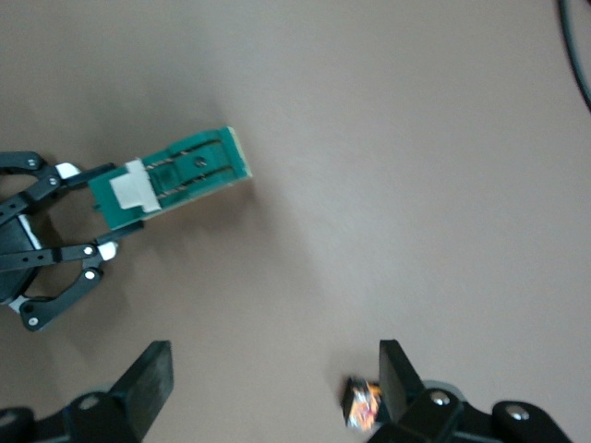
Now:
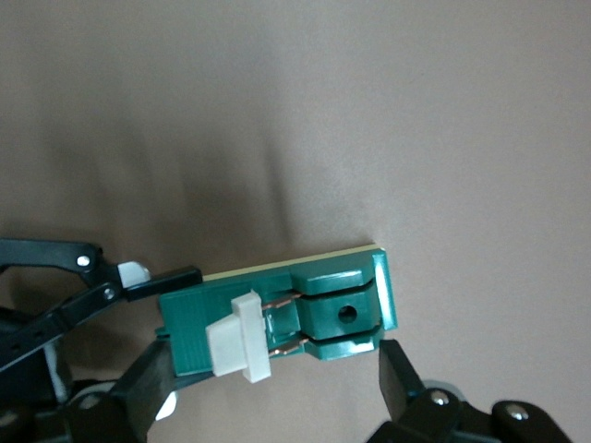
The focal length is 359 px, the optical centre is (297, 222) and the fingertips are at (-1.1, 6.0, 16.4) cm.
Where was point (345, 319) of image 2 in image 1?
[199, 165]
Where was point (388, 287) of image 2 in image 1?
[238, 150]
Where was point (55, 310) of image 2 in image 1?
[21, 192]
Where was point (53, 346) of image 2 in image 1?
[25, 217]
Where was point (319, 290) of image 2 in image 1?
[179, 150]
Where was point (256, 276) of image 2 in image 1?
[146, 157]
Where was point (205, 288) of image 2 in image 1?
[115, 170]
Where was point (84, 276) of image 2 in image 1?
[36, 174]
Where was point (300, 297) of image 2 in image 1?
[171, 159]
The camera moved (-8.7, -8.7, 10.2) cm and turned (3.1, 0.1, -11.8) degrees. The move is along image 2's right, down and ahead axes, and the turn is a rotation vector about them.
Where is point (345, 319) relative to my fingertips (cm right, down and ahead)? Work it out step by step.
Match in image 1: (199, 165)
Lens distortion: small
Without the rotation = (199, 165) rotated by (-3.1, -0.1, 11.8) degrees = (211, 166)
Parallax in y = 166 - 319 = -153 px
Pixels from centre = 166 - 222 = -56 px
Depth = (focal length * move down - pixels from centre * move ahead) / parallax = (359 * (-8.7) - (-56) * 10.2) / (-153) = (-3123.3 - (-571.2)) / (-153) = -2552.1 / (-153) = 16.7 cm
Right of the camera = (x - centre x) * depth / focal length = (345 - 297) * 16.7 / 359 = 2.2 cm
Down from the camera = (y - centre y) * depth / focal length = (319 - 222) * 16.7 / 359 = 4.5 cm
From the fingertips = (right, down, depth) - fingertips = (2.2, 4.5, 16.7) - (-1.1, 6.0, 16.4) = (3.3, -1.5, 0.3) cm
Between the fingers? maybe
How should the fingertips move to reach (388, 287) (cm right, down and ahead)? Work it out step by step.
Match in image 1: (238, 150)
Lens distortion: small
Without the rotation = (238, 150) rotated by (-3.1, -0.1, 11.8) degrees = (252, 159)
Parallax in x = 252 - 388 = -136 px
Pixels from centre = 252 - 297 = -45 px
Depth = (focal length * move right - pixels from centre * move ahead) / parallax = (359 * (-8.7) - (-45) * 10.2) / (-136) = (-3123.3 - (-459)) / (-136) = -2664.3 / (-136) = 19.6 cm
Right of the camera = (x - centre x) * depth / focal length = (388 - 297) * 19.6 / 359 = 5.0 cm
Down from the camera = (y - centre y) * depth / focal length = (287 - 222) * 19.6 / 359 = 3.5 cm
From the fingertips = (right, down, depth) - fingertips = (5.0, 3.5, 19.6) - (-1.1, 6.0, 16.4) = (6.1, -2.5, 3.2) cm
Between the fingers? no
